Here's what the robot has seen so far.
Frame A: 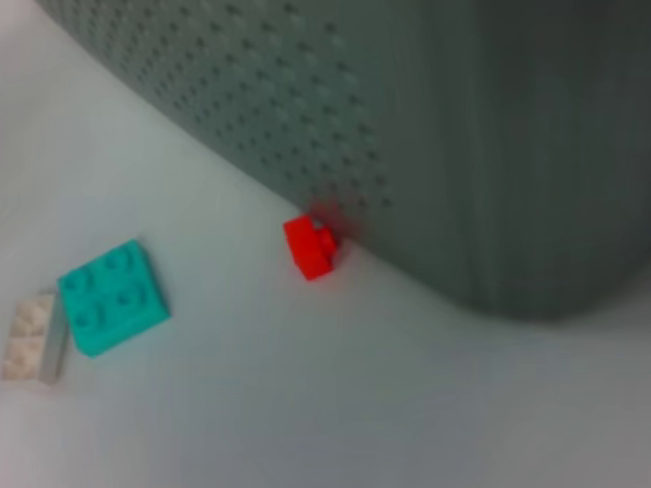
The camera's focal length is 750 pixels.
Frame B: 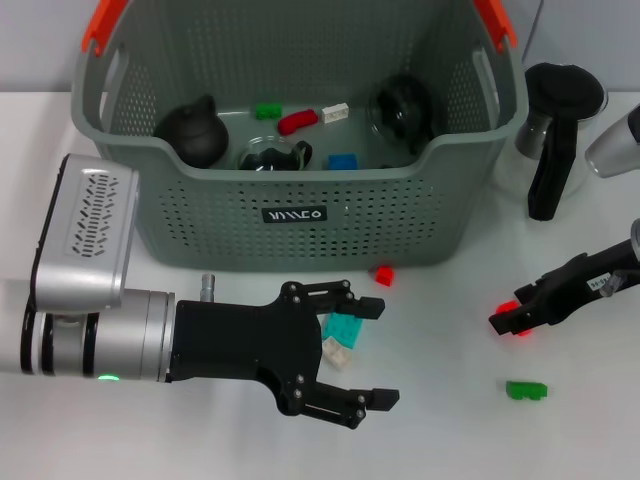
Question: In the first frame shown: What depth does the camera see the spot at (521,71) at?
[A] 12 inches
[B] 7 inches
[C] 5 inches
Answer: C

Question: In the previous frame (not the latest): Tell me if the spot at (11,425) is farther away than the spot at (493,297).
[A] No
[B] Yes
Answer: B

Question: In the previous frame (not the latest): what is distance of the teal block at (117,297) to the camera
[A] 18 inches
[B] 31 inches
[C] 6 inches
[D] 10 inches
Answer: D

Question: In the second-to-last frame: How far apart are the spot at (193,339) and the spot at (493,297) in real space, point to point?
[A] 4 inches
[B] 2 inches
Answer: A

